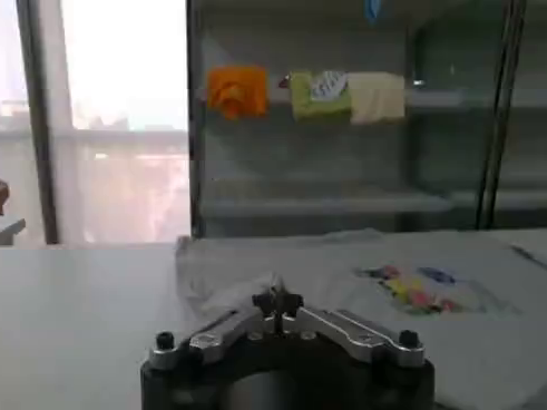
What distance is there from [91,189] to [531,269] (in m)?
1.685

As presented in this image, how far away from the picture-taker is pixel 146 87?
1.624m

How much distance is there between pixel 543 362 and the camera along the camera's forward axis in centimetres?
34.7

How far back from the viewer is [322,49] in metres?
1.545

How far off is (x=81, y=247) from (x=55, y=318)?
23.2 centimetres

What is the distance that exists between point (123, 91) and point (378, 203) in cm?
119.8

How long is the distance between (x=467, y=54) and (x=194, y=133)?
97.6cm

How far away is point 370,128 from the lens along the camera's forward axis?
1625 millimetres

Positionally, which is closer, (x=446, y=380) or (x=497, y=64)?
(x=446, y=380)

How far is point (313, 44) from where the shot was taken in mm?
1534

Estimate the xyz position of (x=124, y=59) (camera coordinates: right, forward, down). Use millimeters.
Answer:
(-662, 1591, -643)

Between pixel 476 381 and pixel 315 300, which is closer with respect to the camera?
pixel 476 381

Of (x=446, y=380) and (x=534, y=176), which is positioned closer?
(x=446, y=380)

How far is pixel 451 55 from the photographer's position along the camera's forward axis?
1370 mm

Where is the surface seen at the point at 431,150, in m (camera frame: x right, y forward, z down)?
(0.625, 1.495, -0.214)

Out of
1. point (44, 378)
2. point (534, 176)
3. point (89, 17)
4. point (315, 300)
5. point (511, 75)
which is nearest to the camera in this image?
point (44, 378)

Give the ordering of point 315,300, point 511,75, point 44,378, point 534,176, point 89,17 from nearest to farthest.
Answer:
point 44,378 → point 315,300 → point 511,75 → point 89,17 → point 534,176

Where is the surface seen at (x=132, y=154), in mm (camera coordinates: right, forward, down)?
(-661, 1677, -235)

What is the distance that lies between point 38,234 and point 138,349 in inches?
66.98

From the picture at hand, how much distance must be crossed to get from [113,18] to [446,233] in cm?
157.3

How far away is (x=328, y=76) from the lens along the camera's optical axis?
1.184 metres

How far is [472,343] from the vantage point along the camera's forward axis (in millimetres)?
372

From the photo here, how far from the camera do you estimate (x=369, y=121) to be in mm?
1221
